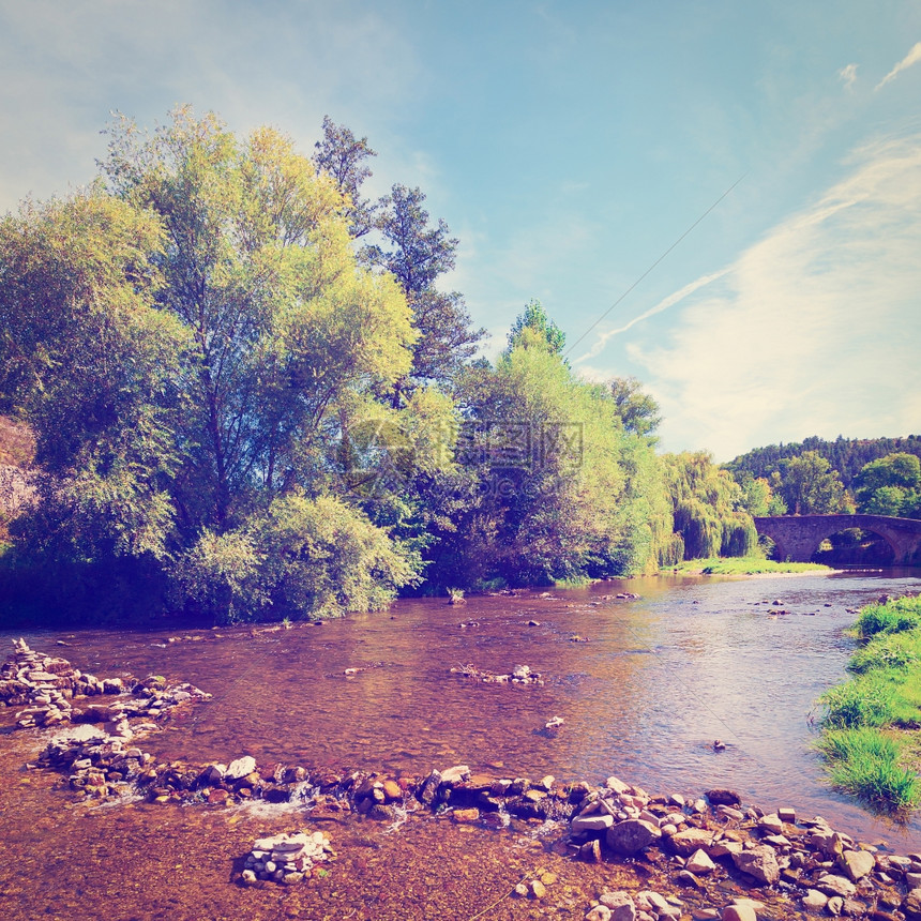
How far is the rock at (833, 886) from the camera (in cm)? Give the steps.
Edges: (816, 882), (856, 890)
Actual size ≈ 38.1 cm
Size in the image = √((856 − 816)² + (890 − 882)²) = 41 px
Focal length ≈ 590 px
Distance from the camera = focal length × actual size / size in the image = 590 × 38.1 / 41 = 548.3 cm
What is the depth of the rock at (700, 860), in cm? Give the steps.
Edges: (693, 853), (710, 872)
Actual size ≈ 25.8 cm
Size in the image = √((710 − 693)² + (872 − 853)²) = 25 px
Distance from the camera = focal length × actual size / size in the image = 590 × 25.8 / 25 = 608.9 cm
